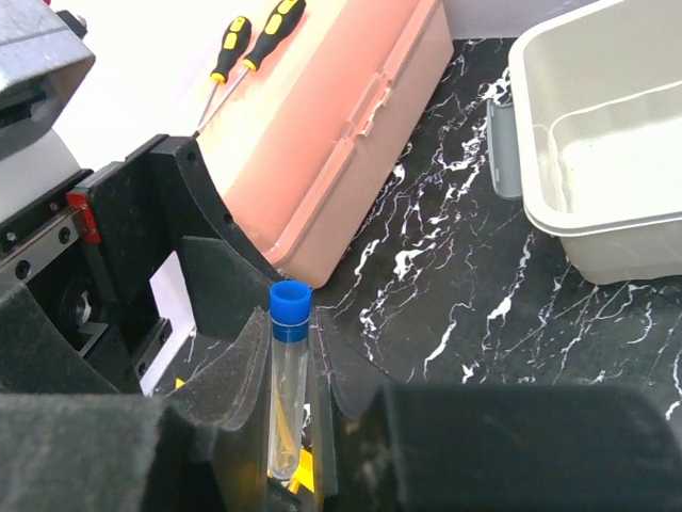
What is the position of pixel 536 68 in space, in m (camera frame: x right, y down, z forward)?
(0.175, -0.169, 0.433)

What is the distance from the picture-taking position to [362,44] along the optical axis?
0.513 metres

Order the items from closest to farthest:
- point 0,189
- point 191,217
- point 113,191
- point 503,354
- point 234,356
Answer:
point 234,356
point 0,189
point 113,191
point 191,217
point 503,354

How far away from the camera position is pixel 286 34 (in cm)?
50.0

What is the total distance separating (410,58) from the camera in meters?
0.574

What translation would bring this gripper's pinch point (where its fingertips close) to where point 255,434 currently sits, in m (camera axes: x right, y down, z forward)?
(0.007, 0.012, -0.069)

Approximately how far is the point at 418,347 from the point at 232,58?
1.257ft

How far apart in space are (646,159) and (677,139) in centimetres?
3.0

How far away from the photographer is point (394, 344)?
503 mm

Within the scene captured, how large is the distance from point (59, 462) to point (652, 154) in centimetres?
54.4

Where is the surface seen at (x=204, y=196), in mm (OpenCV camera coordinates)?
(-59, -25, 193)

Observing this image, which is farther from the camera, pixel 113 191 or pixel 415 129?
pixel 415 129

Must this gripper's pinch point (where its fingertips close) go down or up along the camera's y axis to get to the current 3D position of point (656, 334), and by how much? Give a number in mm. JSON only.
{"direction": "down", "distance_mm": 45}

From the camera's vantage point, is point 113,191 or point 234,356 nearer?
point 234,356

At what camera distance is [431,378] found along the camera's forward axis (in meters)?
0.465

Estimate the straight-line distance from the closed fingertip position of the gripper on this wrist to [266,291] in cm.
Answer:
5.5

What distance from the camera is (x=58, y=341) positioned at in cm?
12.0

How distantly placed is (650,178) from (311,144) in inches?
12.74

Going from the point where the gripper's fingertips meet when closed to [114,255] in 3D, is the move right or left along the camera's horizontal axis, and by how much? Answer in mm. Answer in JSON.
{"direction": "left", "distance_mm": 62}

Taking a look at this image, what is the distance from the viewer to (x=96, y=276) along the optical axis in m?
0.167

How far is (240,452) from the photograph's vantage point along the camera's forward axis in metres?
0.059

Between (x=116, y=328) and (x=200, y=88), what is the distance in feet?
1.454

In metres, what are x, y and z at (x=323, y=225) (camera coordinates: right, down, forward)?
(-0.022, -0.035, 0.543)

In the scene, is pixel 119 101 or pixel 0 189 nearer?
pixel 0 189

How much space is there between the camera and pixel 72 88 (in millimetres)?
135

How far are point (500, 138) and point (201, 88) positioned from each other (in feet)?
1.128

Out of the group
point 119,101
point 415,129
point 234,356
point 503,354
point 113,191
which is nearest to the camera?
point 234,356
